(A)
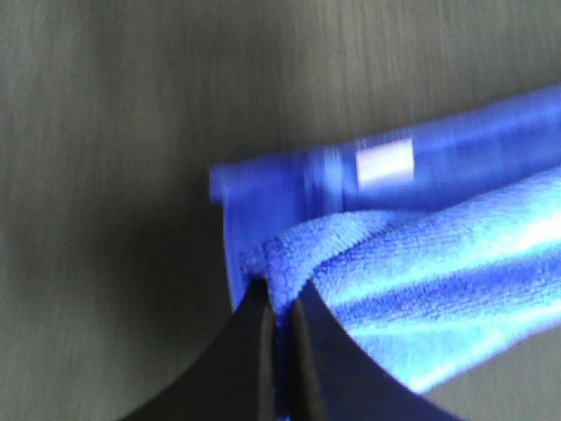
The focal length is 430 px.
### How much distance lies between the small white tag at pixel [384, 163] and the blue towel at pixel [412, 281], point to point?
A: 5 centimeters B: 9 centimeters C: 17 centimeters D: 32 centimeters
A

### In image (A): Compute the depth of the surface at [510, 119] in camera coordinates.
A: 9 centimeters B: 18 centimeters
B

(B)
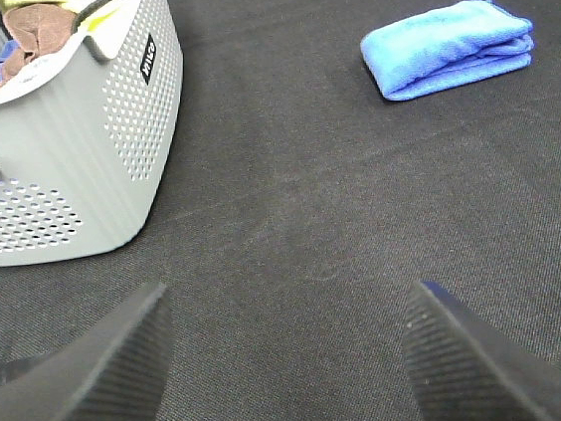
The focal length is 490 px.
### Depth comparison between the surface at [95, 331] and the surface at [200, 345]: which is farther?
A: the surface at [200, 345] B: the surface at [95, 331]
A

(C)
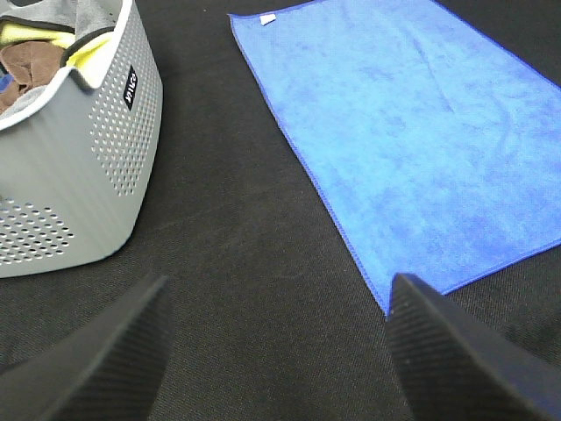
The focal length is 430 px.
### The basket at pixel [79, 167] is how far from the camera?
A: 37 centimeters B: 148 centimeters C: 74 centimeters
A

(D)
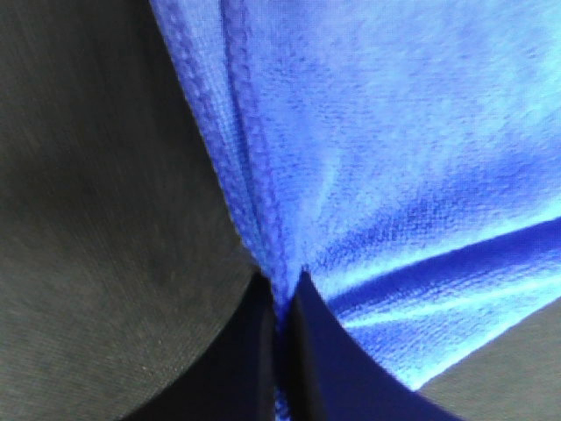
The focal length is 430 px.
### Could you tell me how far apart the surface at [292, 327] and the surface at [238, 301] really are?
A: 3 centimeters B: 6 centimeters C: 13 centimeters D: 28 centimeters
B

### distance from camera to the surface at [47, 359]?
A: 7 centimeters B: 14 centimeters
B

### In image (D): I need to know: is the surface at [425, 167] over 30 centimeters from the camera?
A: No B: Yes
A

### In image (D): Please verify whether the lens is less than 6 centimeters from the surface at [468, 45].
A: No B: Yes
A

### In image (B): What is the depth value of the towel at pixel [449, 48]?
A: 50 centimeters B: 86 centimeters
A

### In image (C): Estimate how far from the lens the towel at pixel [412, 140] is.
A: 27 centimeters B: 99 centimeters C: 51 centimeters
C

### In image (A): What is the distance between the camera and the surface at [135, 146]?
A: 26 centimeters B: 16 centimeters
B

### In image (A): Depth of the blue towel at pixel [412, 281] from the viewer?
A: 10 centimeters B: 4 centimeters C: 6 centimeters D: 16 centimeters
D

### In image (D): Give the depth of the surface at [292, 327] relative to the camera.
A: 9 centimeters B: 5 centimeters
A

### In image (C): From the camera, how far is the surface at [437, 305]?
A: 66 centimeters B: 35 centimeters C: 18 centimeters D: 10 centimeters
D

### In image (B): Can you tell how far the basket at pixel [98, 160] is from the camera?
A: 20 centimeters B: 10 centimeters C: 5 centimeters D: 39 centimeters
D

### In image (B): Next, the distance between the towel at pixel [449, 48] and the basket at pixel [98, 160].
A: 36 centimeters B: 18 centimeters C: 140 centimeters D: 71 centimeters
A

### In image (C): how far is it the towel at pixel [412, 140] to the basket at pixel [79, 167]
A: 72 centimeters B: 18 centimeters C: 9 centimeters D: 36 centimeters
D

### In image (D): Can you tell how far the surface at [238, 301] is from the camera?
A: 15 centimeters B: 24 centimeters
A

